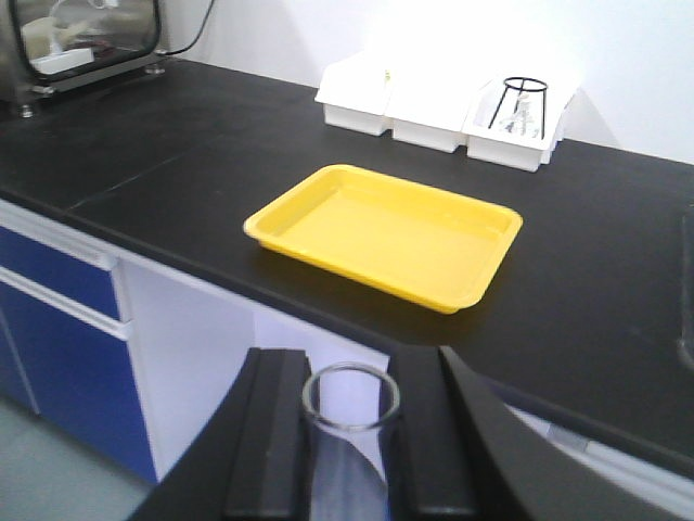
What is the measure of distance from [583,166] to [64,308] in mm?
990

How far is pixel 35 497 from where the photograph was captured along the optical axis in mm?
1203

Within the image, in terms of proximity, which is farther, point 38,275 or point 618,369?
point 38,275

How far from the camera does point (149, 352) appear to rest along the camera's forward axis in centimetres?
98.6

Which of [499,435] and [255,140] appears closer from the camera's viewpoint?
[499,435]

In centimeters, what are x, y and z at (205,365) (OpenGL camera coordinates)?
(-30.5, -26.9, -116.6)

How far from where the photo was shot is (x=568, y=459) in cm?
7.7

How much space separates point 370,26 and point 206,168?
54.8 cm

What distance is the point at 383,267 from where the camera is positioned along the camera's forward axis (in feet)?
2.320

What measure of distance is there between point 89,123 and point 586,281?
965 millimetres

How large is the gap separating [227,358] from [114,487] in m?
0.382

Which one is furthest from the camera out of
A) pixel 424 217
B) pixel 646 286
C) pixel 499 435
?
pixel 424 217

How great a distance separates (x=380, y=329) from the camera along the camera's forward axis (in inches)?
23.85

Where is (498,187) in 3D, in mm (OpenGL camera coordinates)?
(260, 93, -921)

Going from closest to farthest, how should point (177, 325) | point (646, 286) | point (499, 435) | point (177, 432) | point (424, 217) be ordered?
point (499, 435), point (646, 286), point (424, 217), point (177, 325), point (177, 432)

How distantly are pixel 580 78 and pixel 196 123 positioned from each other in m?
0.779

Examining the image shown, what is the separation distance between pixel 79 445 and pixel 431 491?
1.480 m

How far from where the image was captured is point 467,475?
0.270ft

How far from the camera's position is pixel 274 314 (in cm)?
66.1

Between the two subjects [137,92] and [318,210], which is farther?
[137,92]

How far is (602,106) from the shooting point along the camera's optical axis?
3.515 feet

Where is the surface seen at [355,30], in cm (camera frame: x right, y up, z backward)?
(2.0, 48.7, -124.6)

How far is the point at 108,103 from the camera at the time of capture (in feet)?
3.930
